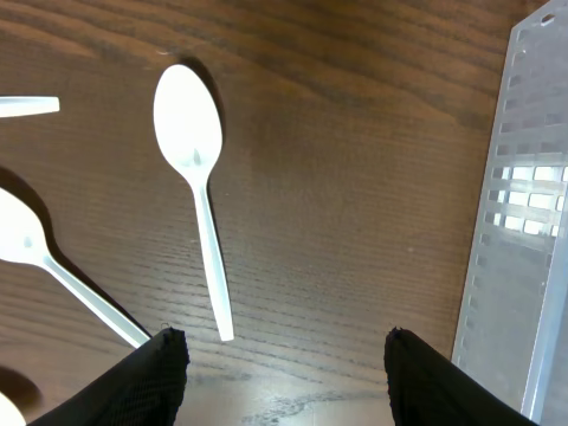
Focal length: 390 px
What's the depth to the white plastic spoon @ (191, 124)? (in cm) 22.4
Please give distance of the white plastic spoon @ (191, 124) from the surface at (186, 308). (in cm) 11.4
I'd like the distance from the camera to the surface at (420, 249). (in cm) 24.8
